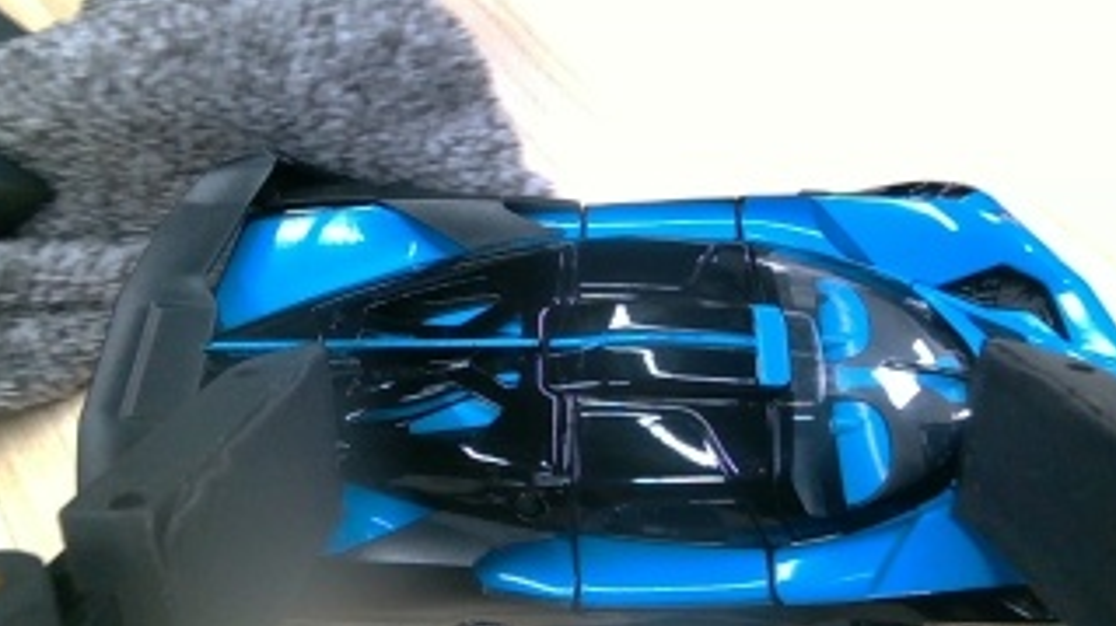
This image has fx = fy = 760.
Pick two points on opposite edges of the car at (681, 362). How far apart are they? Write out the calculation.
Actual span ≈ 6.3 cm
Edges: (680, 623), (683, 200)
Span in pixels = √((683 - 680)² + (623 - 200)²) = 423 px
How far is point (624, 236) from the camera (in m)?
0.112
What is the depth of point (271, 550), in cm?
7.2
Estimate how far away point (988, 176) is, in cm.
15.1
